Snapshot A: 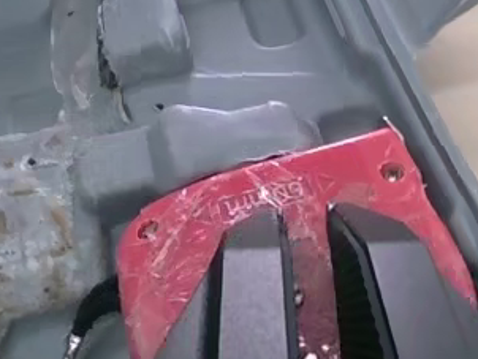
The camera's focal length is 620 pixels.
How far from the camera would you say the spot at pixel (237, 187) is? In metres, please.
0.110 metres
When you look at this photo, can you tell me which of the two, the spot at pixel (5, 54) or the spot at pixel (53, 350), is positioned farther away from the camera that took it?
the spot at pixel (5, 54)
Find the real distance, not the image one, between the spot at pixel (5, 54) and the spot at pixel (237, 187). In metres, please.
0.093 metres
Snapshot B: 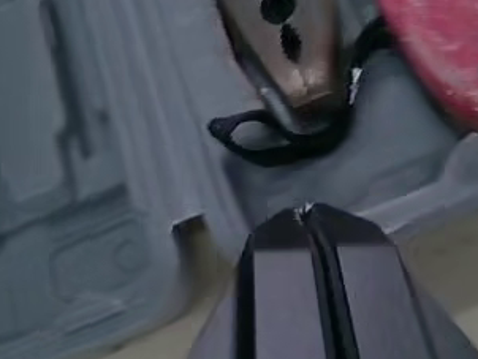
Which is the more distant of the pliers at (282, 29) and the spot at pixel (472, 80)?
the pliers at (282, 29)
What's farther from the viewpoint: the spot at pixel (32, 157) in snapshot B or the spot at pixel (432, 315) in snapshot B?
the spot at pixel (32, 157) in snapshot B
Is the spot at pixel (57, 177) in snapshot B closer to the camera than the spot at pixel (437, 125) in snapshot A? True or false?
false
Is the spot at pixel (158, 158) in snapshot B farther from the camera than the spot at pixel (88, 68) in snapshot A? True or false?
false
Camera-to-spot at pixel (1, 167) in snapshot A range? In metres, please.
0.144 metres
